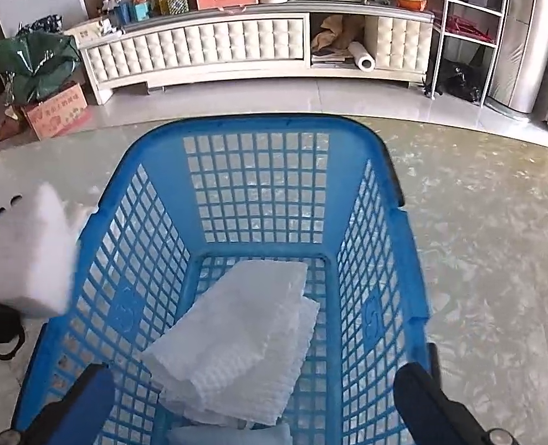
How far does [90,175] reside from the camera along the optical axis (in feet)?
1.42

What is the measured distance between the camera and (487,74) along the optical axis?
1359 millimetres

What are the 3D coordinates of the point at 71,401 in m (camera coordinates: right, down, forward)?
(-0.055, 0.047, 0.070)

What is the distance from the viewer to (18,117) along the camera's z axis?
1512 millimetres

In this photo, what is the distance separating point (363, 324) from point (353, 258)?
2.19 inches

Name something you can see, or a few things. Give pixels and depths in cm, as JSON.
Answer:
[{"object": "marble table", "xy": [518, 290], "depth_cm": 27.8}]

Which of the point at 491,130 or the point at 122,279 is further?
the point at 491,130

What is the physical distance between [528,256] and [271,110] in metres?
1.22

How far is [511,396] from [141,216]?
33.2cm

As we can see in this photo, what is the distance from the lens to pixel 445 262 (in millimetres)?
306

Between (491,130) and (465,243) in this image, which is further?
(491,130)

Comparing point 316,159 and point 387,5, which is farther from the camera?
point 387,5

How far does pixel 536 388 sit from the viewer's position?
0.21 meters

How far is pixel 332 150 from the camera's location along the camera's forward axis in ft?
0.80

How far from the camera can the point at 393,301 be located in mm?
157

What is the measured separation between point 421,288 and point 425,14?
1.58 meters

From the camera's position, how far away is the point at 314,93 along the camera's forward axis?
4.827 ft

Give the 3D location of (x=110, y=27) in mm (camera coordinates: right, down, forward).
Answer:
(-747, -964, 1293)
